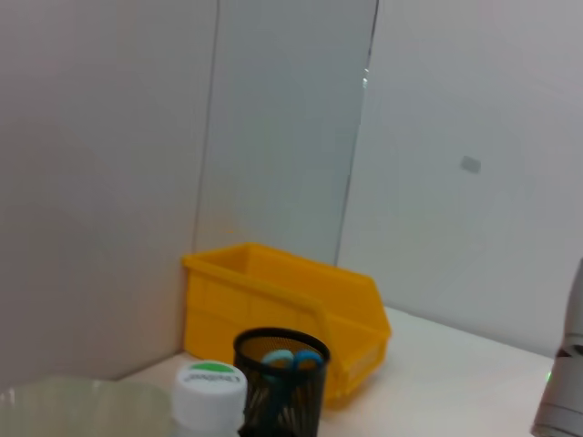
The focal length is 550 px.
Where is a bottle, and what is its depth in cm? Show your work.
Location: (209, 393)
Opposite edges: (172, 398), (245, 398)
Size in pixels = 245 - 172 = 73 px
Actual size: about 3.1 cm
Distance = focal length * actual size / size in pixels = 550 * 3.1 / 73 = 23.4 cm
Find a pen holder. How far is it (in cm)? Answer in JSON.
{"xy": [282, 361], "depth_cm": 44.0}
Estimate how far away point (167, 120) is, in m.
0.57
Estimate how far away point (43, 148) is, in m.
0.46
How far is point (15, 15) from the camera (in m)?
0.41
